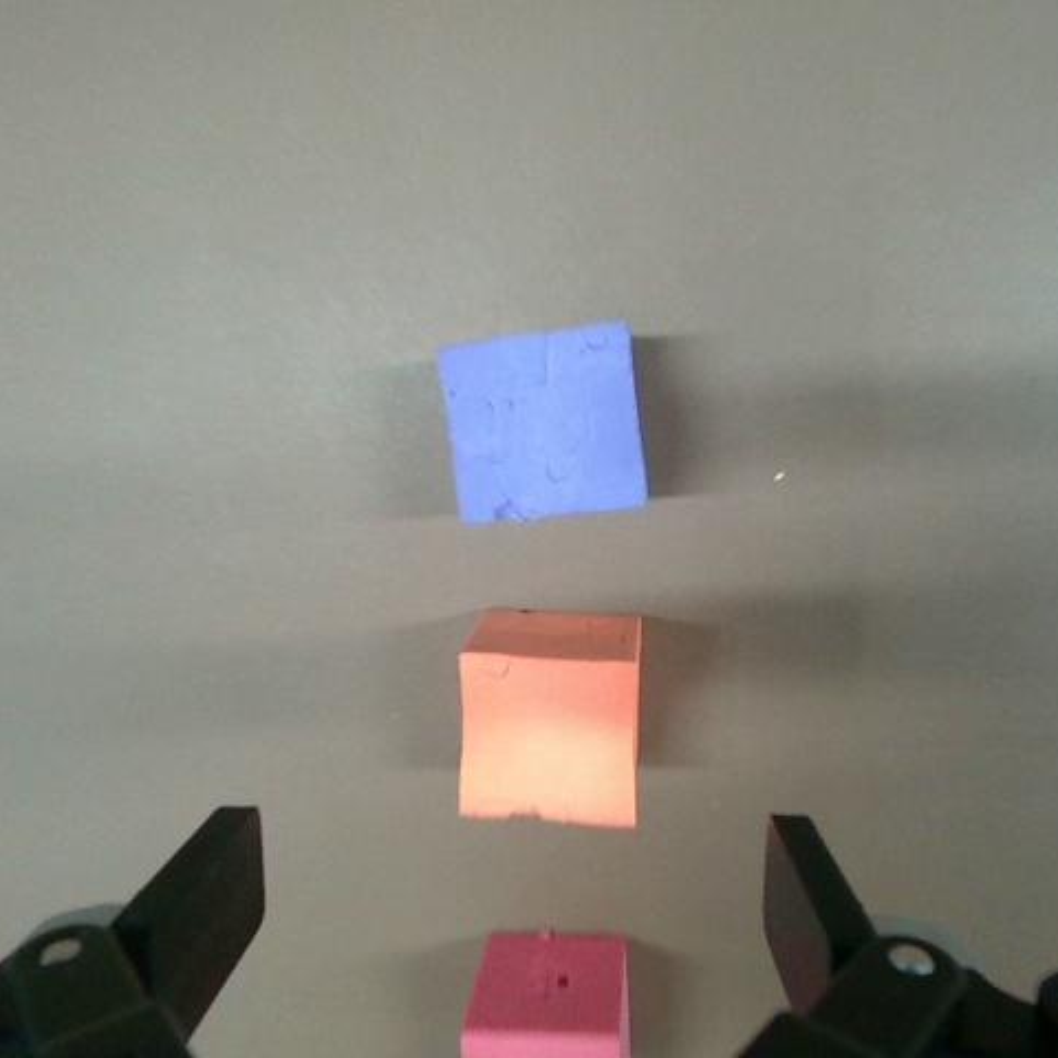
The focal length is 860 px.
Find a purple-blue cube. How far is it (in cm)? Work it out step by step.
Location: (543, 422)
Opposite edges: (449, 439), (637, 412)
Apparent span = √((637 - 449)² + (439 - 412)²) = 190 px
Real span ≈ 6.0 cm
Depth = focal length · real span / apparent span = 860 · 6.0 / 190 = 27.2 cm
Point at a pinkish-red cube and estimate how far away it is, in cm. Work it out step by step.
Location: (552, 995)
Opposite edges: (472, 994), (627, 994)
Apparent span = 627 - 472 = 155 px
Real span ≈ 6.0 cm
Depth = focal length · real span / apparent span = 860 · 6.0 / 155 = 33.3 cm
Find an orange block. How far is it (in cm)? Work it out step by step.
Location: (552, 719)
Opposite edges: (545, 821), (552, 612)
Apparent span = √((552 - 545)² + (821 - 612)²) = 209 px
Real span ≈ 7.8 cm
Depth = focal length · real span / apparent span = 860 · 7.8 / 209 = 32.1 cm
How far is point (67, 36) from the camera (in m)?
0.317
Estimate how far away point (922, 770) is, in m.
0.339
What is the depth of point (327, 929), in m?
0.375
